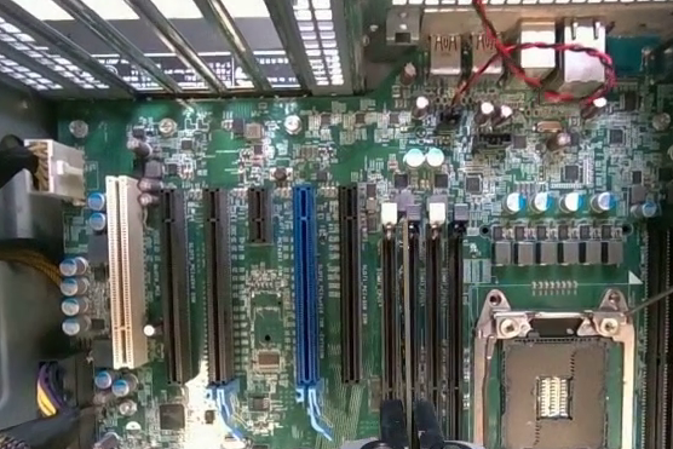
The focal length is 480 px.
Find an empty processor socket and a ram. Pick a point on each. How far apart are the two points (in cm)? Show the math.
Empty processor socket: pixel (551, 378), depth ≈ 22.6 cm
Ram: pixel (409, 305), depth ≈ 22.0 cm
Difference across the image ≈ 7.7 cm
Depth difference = 22.6 - 22.0 = 0.6 cm
Total distance = √(difference across the image² + depth difference²) = √(7.7² + 0.6²) = 7.7 cm
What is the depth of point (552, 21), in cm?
19.1
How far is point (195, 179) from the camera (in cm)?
22.3
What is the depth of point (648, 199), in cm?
22.3
